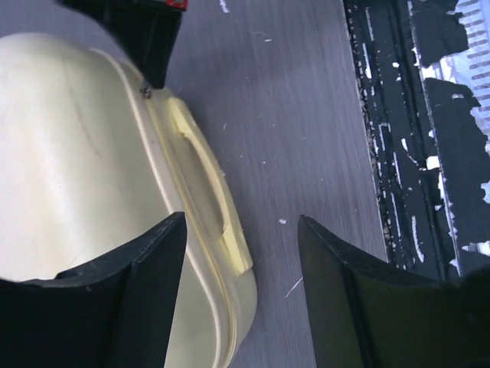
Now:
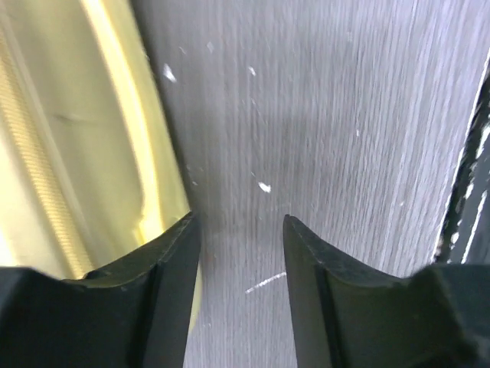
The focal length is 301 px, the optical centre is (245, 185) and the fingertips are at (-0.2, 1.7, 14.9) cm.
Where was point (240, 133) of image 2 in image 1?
[263, 195]
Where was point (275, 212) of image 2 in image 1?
[291, 235]
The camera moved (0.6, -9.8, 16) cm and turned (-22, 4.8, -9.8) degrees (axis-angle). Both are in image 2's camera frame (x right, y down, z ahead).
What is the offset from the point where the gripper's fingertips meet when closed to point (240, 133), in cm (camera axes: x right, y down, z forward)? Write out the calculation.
In image 1: (263, 195)
Lens distortion: small
With the camera's turn undone = (263, 195) rotated by (22, -4.8, 9.8) degrees = (246, 76)
Disparity in y = 76 − 133 = -57 px
Pixels from centre = 76 − 185 = -109 px
Depth = (focal length × move down − pixels from centre × move ahead) ÷ disparity = (301 × (-9.8) − (-109) × 16) ÷ (-57) = (-2949.8 − (-1744)) ÷ (-57) = -1205.8 ÷ (-57) = 21.2 cm
Right of the camera = (x − centre x) × depth ÷ focal length = (240 − 245) × 21.2 ÷ 301 = -0.4 cm
Down from the camera = (y − centre y) × depth ÷ focal length = (133 − 185) × 21.2 ÷ 301 = -3.7 cm
Offset = (right, down, depth) − fingertips = (-0.4, -3.7, 21.2) − (-0.2, 1.7, 14.9) = (-0.2, -5.4, 6.3) cm
Would the fingertips close on that exact spot? no
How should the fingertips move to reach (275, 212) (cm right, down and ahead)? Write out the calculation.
In image 1: (291, 235)
Lens distortion: small
With the camera's turn undone = (291, 235) rotated by (22, -4.8, 9.8) degrees = (266, 123)
Disparity in y = 123 − 212 = -89 px
Pixels from centre = 123 − 185 = -62 px
Depth = (focal length × move down − pixels from centre × move ahead) ÷ disparity = (301 × (-9.8) − (-62) × 16) ÷ (-89) = (-2949.8 − (-992)) ÷ (-89) = -1957.8 ÷ (-89) = 22.0 cm
Right of the camera = (x − centre x) × depth ÷ focal length = (275 − 245) × 22.0 ÷ 301 = 2.2 cm
Down from the camera = (y − centre y) × depth ÷ focal length = (212 − 185) × 22.0 ÷ 301 = 2.0 cm
Offset = (right, down, depth) − fingertips = (2.2, 2.0, 22.0) − (-0.2, 1.7, 14.9) = (2.4, 0.3, 7.1) cm
Would the fingertips close on that exact spot? no
